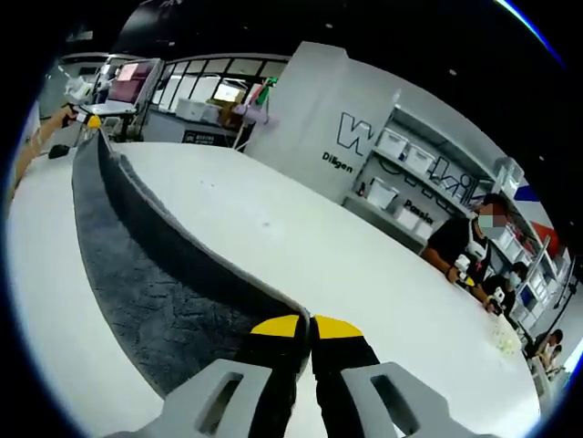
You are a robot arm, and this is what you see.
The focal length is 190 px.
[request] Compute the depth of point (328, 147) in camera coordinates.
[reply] About 2.51 m
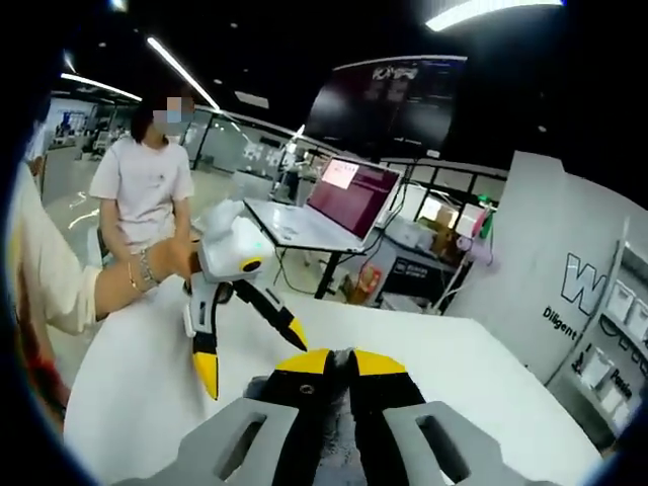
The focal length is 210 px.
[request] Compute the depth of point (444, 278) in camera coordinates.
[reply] About 2.35 m
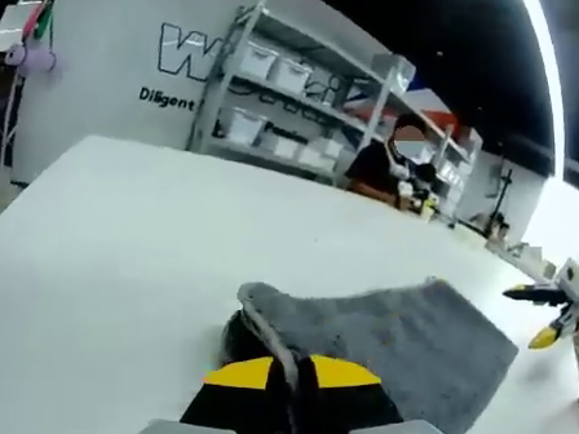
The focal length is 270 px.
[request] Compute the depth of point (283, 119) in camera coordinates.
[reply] About 2.83 m
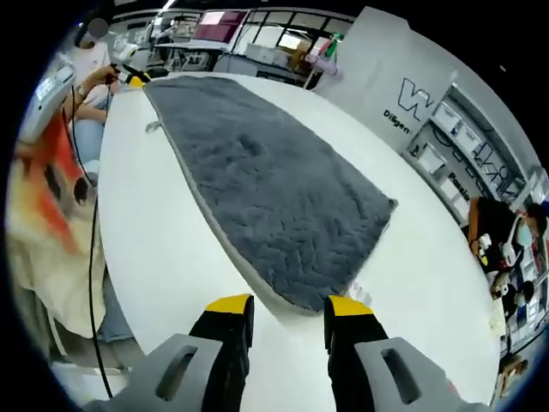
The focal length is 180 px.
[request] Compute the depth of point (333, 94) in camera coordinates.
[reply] About 2.33 m
